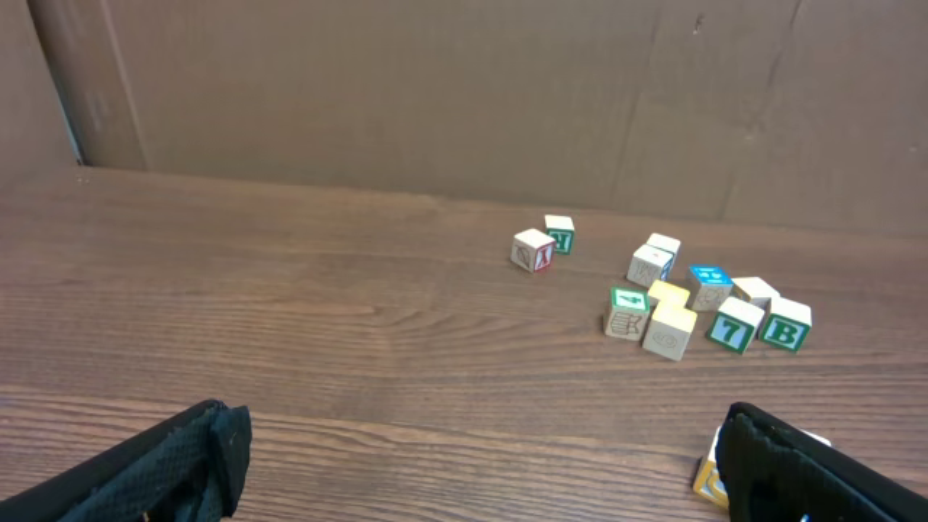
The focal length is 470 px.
how far forward along the gripper's axis is the white acorn cube at (532, 244) relative to the finger tips
In meters, please. Number only.
0.350
The white acorn cube at (532, 244) on the left side of the tool? Answer yes or no.
no
